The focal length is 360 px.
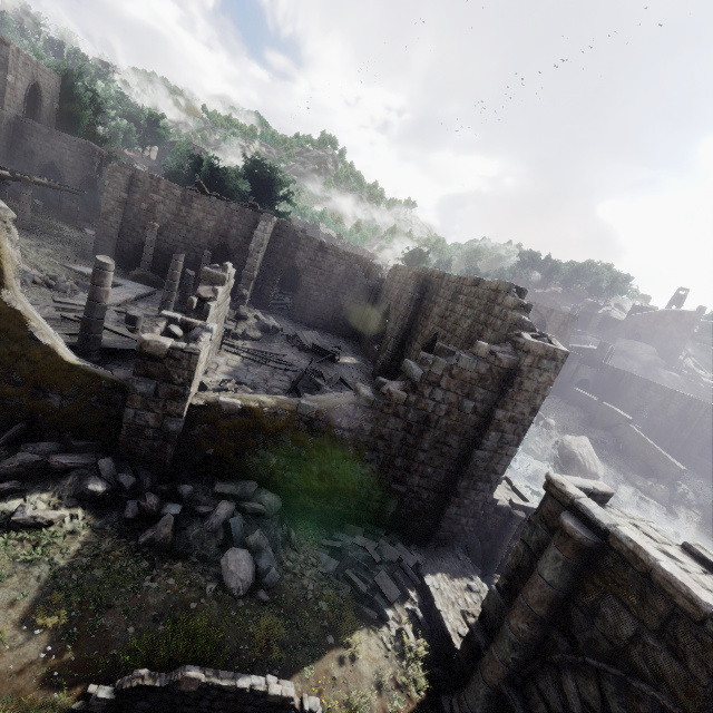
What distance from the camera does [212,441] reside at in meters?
9.73

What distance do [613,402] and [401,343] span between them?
42.5m

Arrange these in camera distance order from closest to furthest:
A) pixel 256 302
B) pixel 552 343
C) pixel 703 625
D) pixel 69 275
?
pixel 703 625 → pixel 552 343 → pixel 69 275 → pixel 256 302

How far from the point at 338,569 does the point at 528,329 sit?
29.6 feet

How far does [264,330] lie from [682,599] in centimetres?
1947

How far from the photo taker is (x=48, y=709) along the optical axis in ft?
16.5

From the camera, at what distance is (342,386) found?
1783 centimetres

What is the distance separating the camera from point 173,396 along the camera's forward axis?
346 inches

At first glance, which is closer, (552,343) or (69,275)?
(552,343)

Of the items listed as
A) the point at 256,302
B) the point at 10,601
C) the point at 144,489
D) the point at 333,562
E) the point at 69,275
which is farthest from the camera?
the point at 256,302

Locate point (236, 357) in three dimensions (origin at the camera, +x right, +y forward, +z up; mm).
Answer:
(-5475, 16297, -25)

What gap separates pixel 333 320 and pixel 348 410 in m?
19.8

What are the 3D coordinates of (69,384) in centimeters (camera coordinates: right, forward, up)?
(-692, 860, -69)

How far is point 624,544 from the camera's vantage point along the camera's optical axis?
5621 millimetres

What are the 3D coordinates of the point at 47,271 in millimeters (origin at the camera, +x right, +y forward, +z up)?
(-16178, 18656, 4460)

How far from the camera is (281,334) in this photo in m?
22.0

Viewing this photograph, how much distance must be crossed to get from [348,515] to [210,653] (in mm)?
5297

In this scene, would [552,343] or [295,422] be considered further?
[552,343]

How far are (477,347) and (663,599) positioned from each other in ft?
21.0

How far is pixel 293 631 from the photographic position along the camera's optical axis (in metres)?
7.67

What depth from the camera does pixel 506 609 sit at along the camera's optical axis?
23.8 feet

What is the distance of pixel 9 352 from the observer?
820 centimetres

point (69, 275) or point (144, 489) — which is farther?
point (69, 275)
